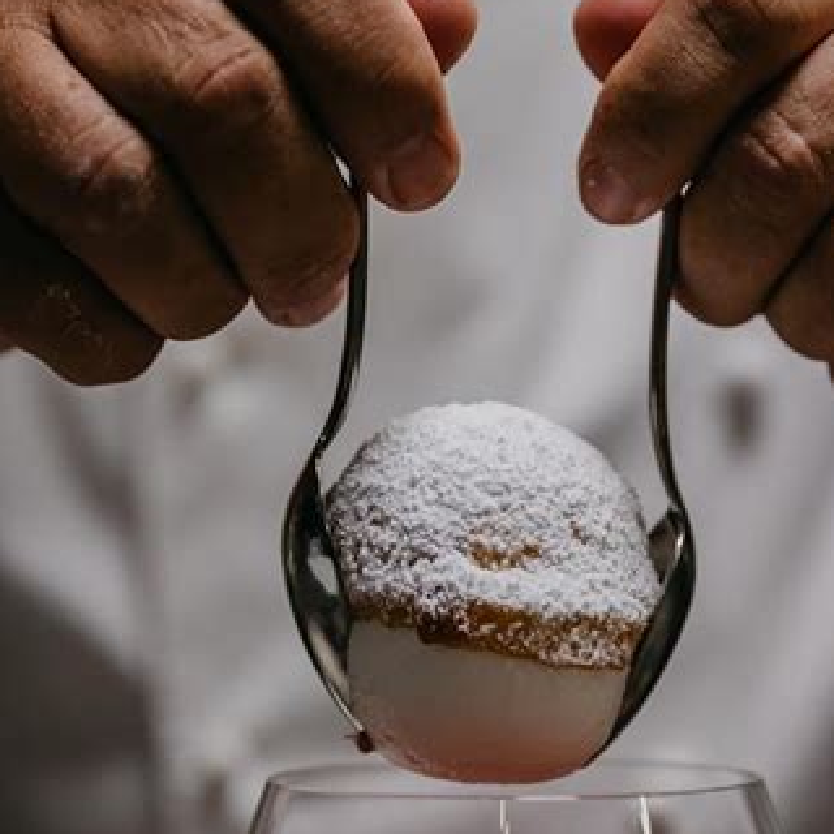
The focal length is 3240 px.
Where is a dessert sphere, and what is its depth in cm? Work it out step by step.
Location: (488, 592)
Endpoints: (467, 405), (512, 780)
Size in pixels = √((512 - 467)² + (780 - 405)²) = 378 px
Actual size ≈ 5.8 cm
Distance from the camera = focal length · actual size / size in pixels = 3240 · 5.8 / 378 = 49.7 cm
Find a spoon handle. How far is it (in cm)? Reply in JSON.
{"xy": [360, 246], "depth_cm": 51.6}
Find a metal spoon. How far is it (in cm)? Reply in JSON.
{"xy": [308, 501], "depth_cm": 51.0}
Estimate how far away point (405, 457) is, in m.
0.50
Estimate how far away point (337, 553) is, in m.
0.51
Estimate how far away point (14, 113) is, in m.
0.50
